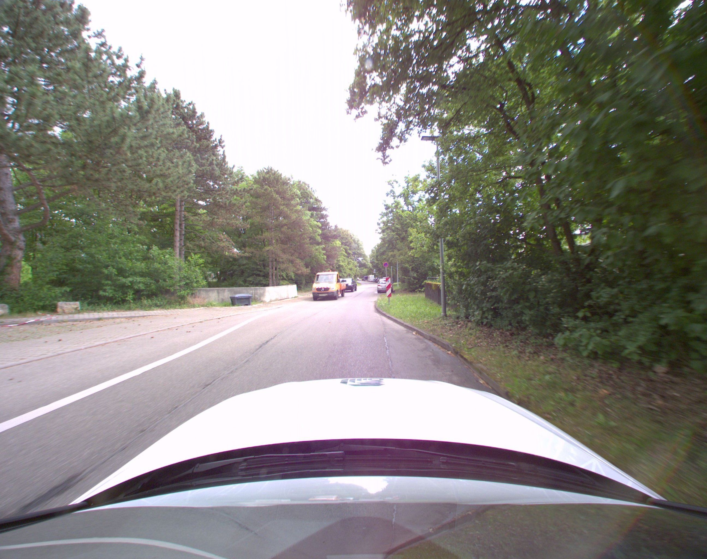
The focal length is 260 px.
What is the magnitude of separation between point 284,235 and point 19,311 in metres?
18.2

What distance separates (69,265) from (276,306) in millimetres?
10753

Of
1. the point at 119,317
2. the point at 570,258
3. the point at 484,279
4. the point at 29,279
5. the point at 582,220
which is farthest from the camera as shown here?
the point at 29,279

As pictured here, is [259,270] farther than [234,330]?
Yes

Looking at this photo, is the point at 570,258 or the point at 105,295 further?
the point at 105,295

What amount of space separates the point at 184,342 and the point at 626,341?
344 inches

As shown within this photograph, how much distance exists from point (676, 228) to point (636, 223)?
23cm

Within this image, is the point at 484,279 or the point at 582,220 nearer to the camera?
the point at 582,220

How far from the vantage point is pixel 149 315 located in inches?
468

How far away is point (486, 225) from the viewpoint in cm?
698

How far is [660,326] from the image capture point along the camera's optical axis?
9.76 ft

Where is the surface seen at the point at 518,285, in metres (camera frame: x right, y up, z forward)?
(3.32, -0.15, 5.48)

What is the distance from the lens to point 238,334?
7.80 m

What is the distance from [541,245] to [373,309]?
28.3 ft

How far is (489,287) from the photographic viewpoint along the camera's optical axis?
656cm

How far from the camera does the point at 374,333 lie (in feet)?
24.6

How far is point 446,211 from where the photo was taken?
8.15m

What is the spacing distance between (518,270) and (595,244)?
3.74 m

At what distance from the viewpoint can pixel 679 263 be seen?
2082 mm

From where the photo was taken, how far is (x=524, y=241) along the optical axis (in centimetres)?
685

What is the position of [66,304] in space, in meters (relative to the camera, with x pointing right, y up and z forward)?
(-12.62, -1.12, 11.46)

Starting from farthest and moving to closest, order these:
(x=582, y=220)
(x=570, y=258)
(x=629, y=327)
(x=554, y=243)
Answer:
(x=554, y=243)
(x=570, y=258)
(x=629, y=327)
(x=582, y=220)

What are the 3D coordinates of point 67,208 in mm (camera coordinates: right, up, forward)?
(-17667, 4159, 16057)
